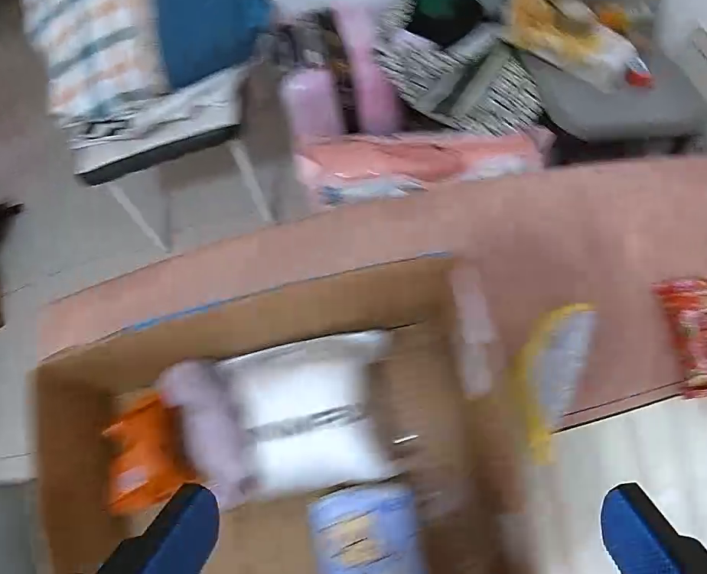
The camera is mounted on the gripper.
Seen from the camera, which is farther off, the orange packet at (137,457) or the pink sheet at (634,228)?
The pink sheet
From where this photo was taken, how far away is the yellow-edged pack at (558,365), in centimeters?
33.6 cm
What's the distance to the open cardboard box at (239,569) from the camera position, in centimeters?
32.6 cm
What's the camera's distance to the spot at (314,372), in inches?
13.4 in
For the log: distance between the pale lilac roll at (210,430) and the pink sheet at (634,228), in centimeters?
42.0 cm
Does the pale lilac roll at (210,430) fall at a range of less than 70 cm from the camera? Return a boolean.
True
